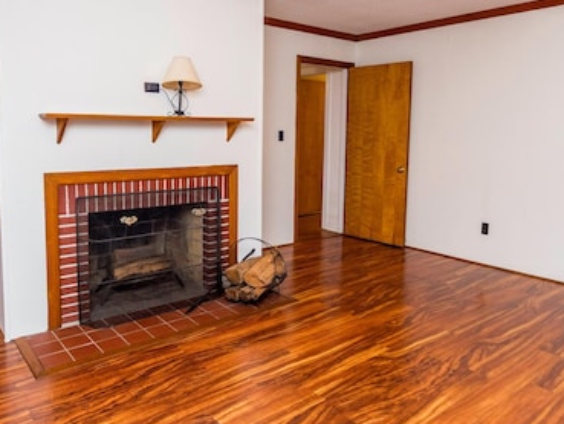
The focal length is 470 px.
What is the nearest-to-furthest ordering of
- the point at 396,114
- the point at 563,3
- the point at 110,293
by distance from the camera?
the point at 110,293
the point at 563,3
the point at 396,114

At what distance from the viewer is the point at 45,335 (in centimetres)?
291

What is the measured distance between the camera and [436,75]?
4913mm

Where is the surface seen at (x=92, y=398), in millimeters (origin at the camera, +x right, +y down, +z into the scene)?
(-921, 896, 2306)

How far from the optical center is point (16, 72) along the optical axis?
2.63 m

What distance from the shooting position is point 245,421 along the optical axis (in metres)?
2.18

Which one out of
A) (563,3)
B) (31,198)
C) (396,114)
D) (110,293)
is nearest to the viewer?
(31,198)

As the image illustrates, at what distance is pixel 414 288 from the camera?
13.1 feet

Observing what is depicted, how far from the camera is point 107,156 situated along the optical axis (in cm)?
309

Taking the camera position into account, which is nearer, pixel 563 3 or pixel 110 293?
pixel 110 293

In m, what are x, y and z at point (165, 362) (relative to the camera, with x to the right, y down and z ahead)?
(-0.65, 0.83, 2.67)

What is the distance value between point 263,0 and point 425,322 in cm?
275

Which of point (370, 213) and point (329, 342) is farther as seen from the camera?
point (370, 213)

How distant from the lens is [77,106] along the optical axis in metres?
2.90

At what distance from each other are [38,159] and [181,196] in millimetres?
1004

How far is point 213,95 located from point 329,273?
6.29ft

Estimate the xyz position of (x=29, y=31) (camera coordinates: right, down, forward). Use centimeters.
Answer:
(-149, -106, 264)

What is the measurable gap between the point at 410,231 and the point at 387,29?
7.47ft

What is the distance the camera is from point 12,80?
263 centimetres

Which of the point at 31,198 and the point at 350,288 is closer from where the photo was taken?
the point at 31,198

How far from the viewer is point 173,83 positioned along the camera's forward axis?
3.16 m

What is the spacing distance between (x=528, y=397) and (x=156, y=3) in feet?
10.5

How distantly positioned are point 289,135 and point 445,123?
164 cm
